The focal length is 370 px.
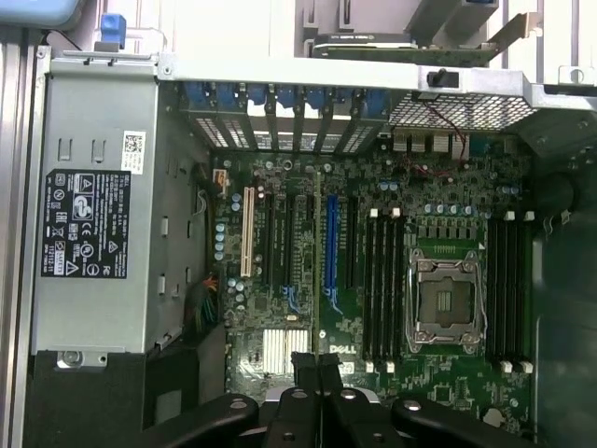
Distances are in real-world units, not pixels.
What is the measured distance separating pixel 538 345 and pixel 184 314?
33.7 centimetres

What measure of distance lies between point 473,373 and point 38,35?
1.854ft

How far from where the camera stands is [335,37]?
314 millimetres

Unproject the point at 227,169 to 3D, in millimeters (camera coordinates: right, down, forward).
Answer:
(-70, -59, 366)

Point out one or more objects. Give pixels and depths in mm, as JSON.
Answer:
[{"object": "bare processor socket", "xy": [443, 301], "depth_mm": 364}, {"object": "motherboard", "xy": [373, 186], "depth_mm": 369}]

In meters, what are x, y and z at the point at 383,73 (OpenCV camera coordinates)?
(0.052, -0.094, 0.221)

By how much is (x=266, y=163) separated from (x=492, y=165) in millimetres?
231

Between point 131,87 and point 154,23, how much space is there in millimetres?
221

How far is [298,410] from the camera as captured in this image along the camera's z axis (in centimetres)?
9.7

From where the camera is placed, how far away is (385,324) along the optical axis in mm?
361

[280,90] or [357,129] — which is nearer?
[280,90]

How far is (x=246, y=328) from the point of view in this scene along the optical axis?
0.36 m

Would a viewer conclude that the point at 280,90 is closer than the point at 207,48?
Yes

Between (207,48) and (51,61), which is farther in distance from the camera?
(207,48)

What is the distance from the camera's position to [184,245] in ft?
0.95

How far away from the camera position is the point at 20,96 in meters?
0.38

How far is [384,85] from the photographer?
0.22 m

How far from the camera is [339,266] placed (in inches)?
14.37
